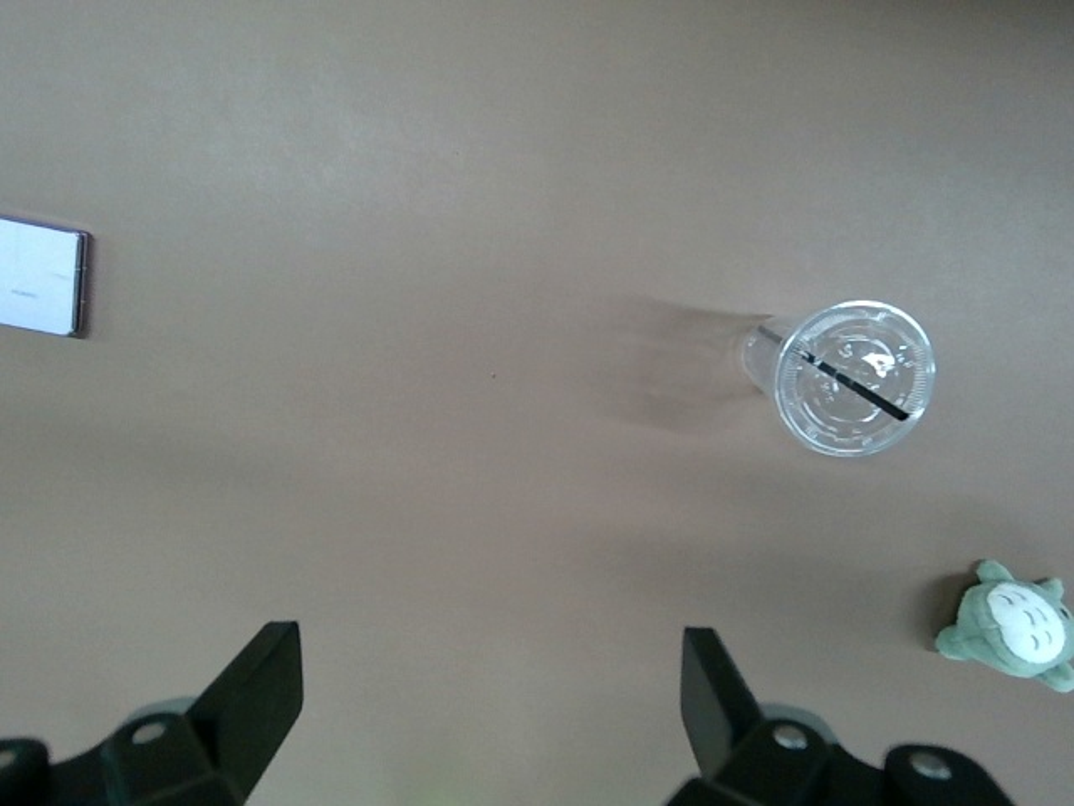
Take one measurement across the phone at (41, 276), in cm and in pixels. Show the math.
Physical span ~ 8.7 cm
Edge pixels: (37, 330), (46, 223)
Apparent span = sqrt((46 - 37)**2 + (330 - 223)**2) = 107 px
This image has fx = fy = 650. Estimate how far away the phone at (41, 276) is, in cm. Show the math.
Distance = focal length * physical span / apparent span = 650 * 8.7 / 107 = 52.9 cm
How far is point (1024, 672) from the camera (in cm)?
51.9
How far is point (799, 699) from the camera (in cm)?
59.6
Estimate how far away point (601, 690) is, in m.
0.60
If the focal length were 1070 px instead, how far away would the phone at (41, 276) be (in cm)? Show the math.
Distance = focal length * physical span / apparent span = 1070 * 8.7 / 107 = 87.0 cm
